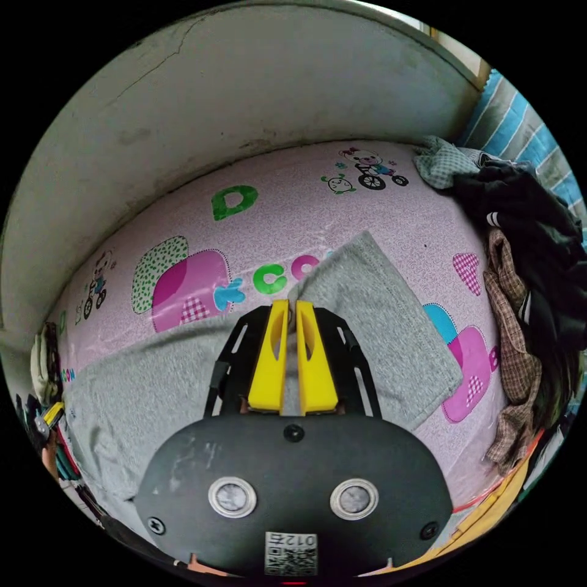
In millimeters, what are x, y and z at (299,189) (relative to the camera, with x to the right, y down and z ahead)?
(9, -195, 273)

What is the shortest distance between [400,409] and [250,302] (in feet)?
0.726

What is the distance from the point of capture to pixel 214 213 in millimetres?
270

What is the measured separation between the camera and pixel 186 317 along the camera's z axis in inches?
8.13

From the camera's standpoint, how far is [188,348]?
18.7cm

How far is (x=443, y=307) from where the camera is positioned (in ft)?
0.609

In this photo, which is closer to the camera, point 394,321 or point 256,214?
point 394,321

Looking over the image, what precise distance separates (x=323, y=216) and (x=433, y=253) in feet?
0.616

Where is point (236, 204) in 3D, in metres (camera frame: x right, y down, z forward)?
(-0.106, -0.169, 0.272)

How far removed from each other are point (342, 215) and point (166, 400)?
371 millimetres

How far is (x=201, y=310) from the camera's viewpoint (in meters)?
0.209

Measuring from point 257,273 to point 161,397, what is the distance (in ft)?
0.716

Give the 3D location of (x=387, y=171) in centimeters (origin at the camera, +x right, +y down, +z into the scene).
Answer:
(20.9, -28.6, 29.0)

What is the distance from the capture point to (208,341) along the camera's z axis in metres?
0.188

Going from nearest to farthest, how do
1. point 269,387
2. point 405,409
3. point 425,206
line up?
point 269,387
point 405,409
point 425,206

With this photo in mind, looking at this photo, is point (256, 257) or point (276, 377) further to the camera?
point (256, 257)

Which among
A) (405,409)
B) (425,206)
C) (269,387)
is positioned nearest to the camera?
(269,387)

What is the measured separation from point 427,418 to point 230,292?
30.1cm

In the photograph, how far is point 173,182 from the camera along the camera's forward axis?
0.989 ft

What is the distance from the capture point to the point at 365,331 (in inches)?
7.16

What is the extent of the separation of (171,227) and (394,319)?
410 mm

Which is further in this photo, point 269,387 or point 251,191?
point 251,191

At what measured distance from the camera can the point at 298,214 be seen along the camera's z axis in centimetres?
25.2
